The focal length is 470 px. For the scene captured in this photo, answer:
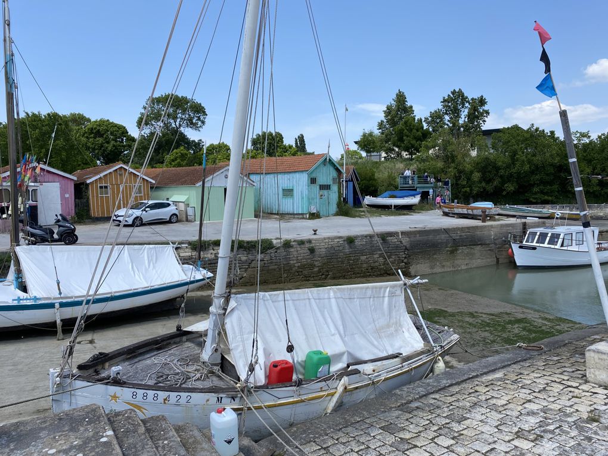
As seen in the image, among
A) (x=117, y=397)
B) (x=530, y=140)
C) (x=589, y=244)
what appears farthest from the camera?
(x=530, y=140)

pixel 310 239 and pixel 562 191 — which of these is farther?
pixel 562 191

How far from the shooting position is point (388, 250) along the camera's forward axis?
77.6ft

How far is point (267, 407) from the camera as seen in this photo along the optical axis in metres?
6.59

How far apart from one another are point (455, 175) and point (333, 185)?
16423 millimetres

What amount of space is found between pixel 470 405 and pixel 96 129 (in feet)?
165

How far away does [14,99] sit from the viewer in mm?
14000

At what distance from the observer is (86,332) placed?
12875mm

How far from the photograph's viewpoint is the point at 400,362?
8102mm

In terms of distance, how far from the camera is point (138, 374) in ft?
23.7

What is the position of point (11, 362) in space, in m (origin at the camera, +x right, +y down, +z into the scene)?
(-6.58, 3.01, 10.49)

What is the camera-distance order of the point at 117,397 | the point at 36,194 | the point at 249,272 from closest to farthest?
1. the point at 117,397
2. the point at 249,272
3. the point at 36,194

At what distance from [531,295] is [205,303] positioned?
1384 cm

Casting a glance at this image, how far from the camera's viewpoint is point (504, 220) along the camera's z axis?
108ft

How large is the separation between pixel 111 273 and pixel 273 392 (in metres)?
8.79

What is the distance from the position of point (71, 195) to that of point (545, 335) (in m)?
24.4

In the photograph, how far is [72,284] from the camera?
507 inches

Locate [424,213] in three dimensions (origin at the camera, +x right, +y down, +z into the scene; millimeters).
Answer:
(9860, -1169, 38156)

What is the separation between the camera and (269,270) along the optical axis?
20.5 metres

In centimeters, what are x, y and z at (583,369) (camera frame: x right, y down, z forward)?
(481, 243, 804)

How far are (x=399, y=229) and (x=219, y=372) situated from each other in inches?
793

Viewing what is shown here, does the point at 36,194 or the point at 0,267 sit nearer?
the point at 0,267

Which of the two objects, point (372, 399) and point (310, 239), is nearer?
point (372, 399)
